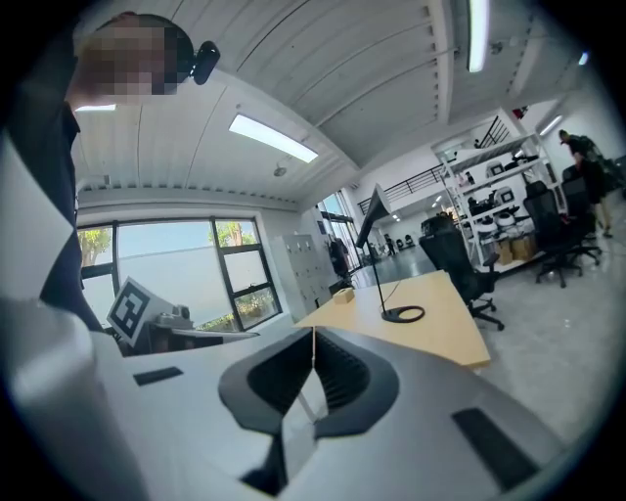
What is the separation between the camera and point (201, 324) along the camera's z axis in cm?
182.1

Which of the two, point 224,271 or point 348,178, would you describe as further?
point 348,178

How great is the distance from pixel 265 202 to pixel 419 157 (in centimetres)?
607.4

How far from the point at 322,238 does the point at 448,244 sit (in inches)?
140.34

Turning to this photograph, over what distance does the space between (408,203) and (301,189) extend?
178.85 inches

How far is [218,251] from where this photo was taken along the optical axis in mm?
2301

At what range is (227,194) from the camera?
2.331 m

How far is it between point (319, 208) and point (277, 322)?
365.7 cm

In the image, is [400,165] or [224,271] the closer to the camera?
[224,271]

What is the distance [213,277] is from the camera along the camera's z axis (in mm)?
2178

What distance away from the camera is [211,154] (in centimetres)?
143.3

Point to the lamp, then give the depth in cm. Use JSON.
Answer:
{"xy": [371, 218], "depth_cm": 62.2}

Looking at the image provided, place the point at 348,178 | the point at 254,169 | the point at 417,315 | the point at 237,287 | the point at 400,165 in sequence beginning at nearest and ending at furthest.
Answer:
the point at 417,315 → the point at 254,169 → the point at 237,287 → the point at 348,178 → the point at 400,165

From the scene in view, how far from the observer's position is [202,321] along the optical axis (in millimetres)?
1858

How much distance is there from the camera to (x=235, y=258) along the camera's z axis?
254.2 cm

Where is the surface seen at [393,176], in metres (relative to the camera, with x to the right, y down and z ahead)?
(3.258, -3.242, 5.309)

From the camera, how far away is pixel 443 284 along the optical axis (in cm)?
73.3

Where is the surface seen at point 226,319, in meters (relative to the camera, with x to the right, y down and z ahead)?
(-1.497, 1.097, 2.131)
